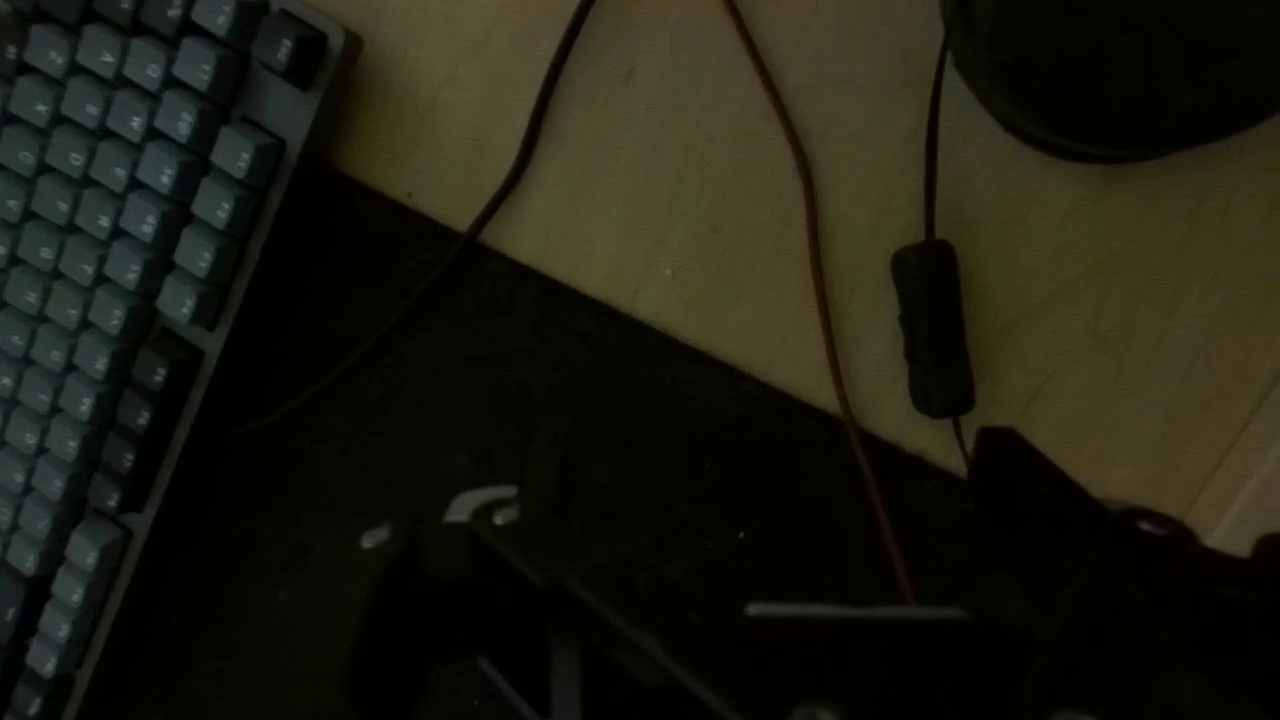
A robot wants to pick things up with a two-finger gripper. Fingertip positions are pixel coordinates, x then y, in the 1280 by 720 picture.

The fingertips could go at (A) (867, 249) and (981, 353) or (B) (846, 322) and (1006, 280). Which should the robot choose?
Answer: B

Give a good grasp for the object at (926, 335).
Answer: [[865, 337], [991, 315]]

